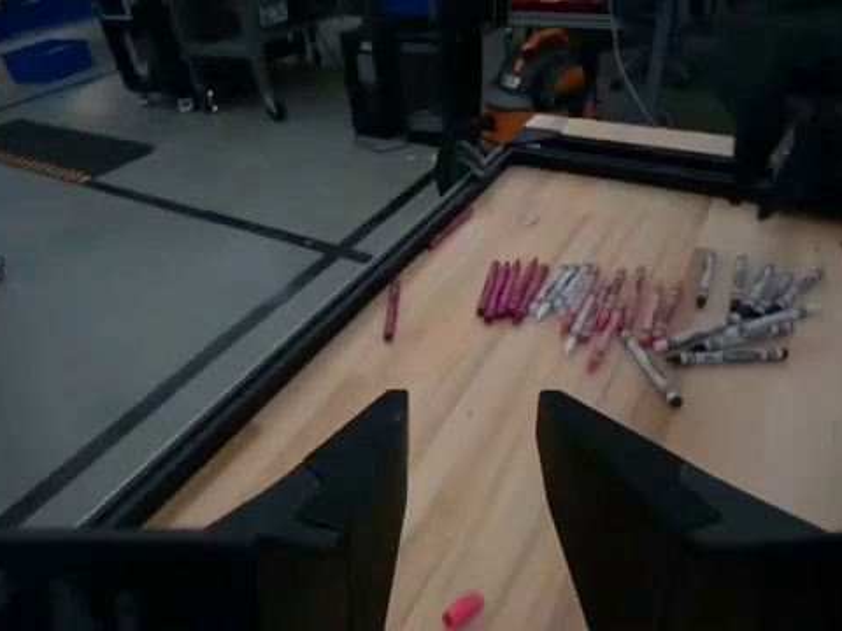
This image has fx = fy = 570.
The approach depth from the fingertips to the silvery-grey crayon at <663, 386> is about 0.28m.
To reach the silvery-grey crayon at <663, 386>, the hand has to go right.
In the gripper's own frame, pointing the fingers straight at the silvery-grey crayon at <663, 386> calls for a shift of 0.16m to the right and 0.13m down.
